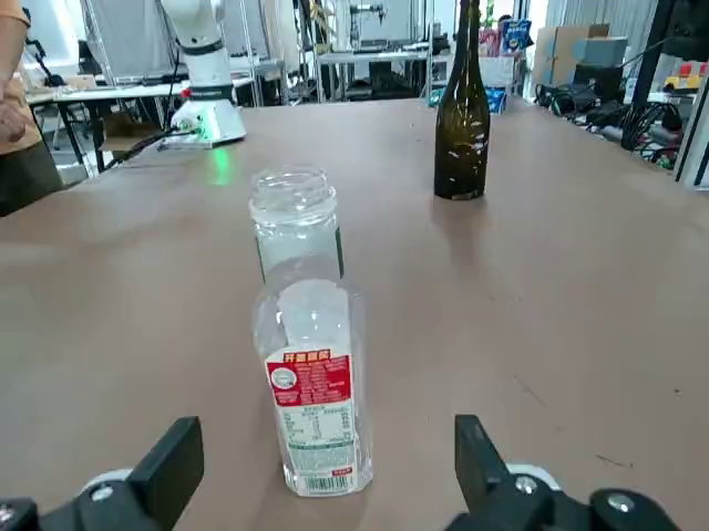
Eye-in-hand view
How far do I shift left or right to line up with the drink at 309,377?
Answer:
Left by 0.6 inches.
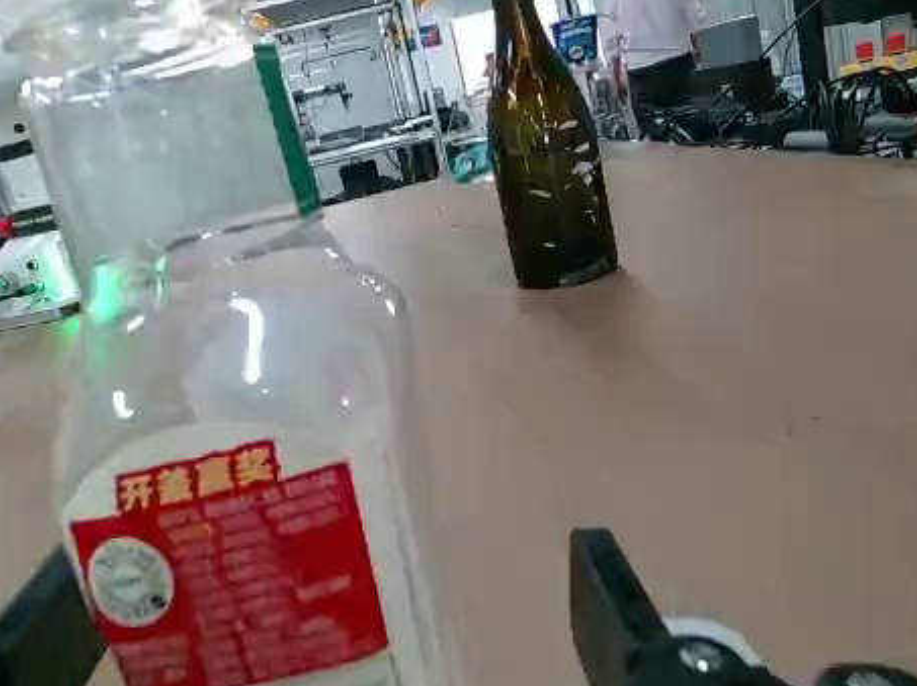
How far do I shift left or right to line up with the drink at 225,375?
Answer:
Left by 0.4 inches.
